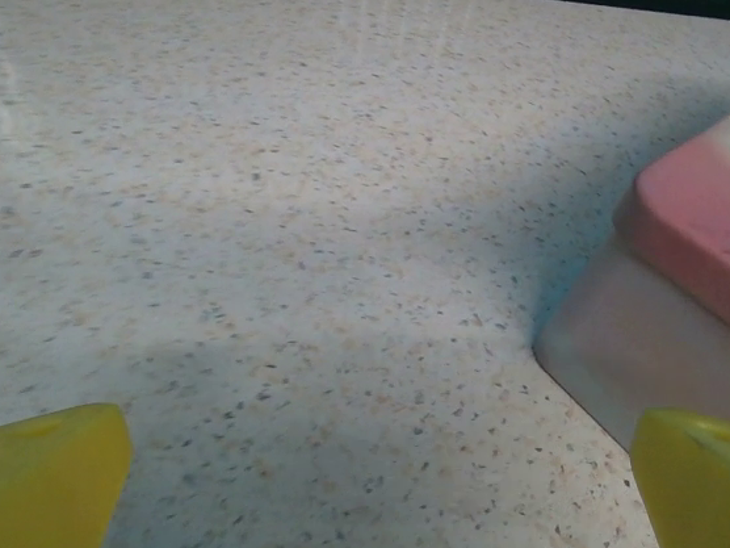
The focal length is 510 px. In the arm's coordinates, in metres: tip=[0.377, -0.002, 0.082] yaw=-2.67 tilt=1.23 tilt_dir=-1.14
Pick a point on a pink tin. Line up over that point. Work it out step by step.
Pink tin: at (676, 316)
Spot straight below the gripper: (345, 539)
Error right in the picture ≈ 0.082 m
Error up in the picture ≈ 0.041 m
Picture right, in the arm's axes = (cos(yaw), sin(yaw)) = (cos(-2.67), sin(-2.67)) = (-0.891, -0.454)
Picture up, in the arm's axes = (-sin(yaw), cos(yaw)) = (0.454, -0.891)
Move = error right × picture right + error up × picture up = 0.082 × (-0.891, -0.454) + 0.041 × (0.454, -0.891) = (-0.054, -0.074) m
Target = tip + move = (0.377, -0.002) + (-0.054, -0.074) = (0.323, -0.076) m
Distance to move = √((-0.054)² + (-0.074)²) = 0.092 m
Lined up already (within 0.02 m)? 0.092 ≥ 0.02, so no
